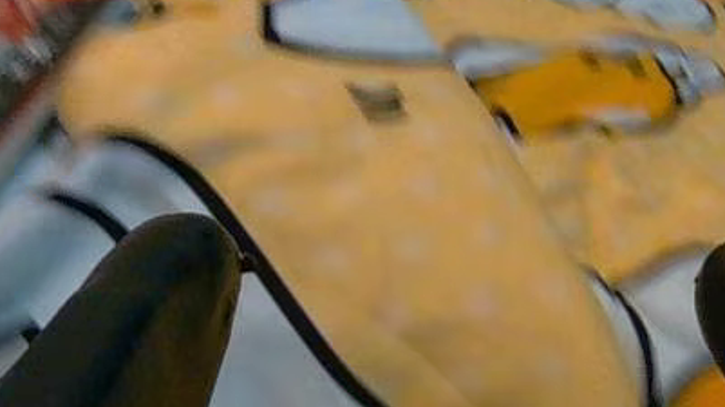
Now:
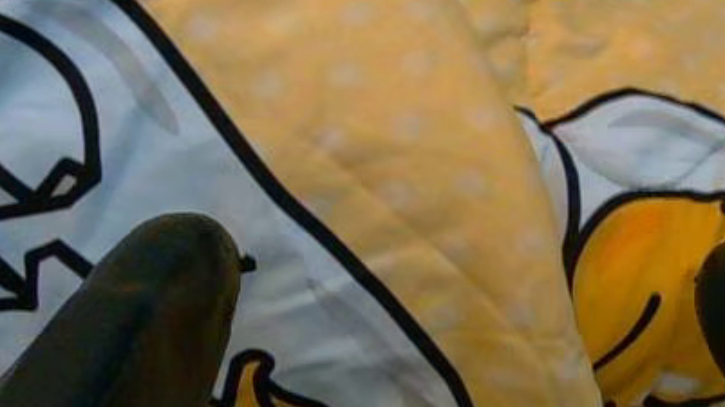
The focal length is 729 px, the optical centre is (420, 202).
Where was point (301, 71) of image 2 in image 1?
[365, 243]
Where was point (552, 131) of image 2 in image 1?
[621, 293]
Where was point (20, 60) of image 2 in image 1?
[81, 234]
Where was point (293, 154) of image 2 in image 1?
[358, 331]
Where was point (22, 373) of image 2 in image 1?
on the gripper
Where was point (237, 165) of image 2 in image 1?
[299, 343]
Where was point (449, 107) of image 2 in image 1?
[519, 278]
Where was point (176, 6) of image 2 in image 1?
[239, 178]
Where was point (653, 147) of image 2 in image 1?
out of view
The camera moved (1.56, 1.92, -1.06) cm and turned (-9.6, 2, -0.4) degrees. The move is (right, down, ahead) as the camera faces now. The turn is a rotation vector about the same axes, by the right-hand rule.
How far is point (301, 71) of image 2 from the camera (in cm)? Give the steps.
Match in image 1: (365, 243)
Lens distortion: small
With the camera's turn undone = (365, 243) rotated by (9.6, -2, 0.4) degrees = (339, 120)
Shift in y = 120 - 71 = 49 px
Pixels from centre = 120 - 202 = -82 px
Depth = (focal length * move down - pixels from centre * move ahead) / shift = (729 * 1.92 - (-82) * (-1.06)) / 49 = (1399.68 - 86.92) / 49 = 1312.76 / 49 = 26.8 cm
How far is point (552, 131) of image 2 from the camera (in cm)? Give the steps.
Match in image 1: (621, 293)
Lens distortion: small
With the camera's turn undone = (621, 293) rotated by (9.6, -2, 0.4) degrees = (592, 171)
Shift in x = 592 - 552 = 40 px
Pixels from centre = 592 - 420 = 172 px
Depth = (focal length * move right - pixels from centre * move ahead) / shift = (729 * 1.56 - 172 * (-1.06)) / 40 = (1137.24 - (-182.32)) / 40 = 1319.56 / 40 = 33.0 cm
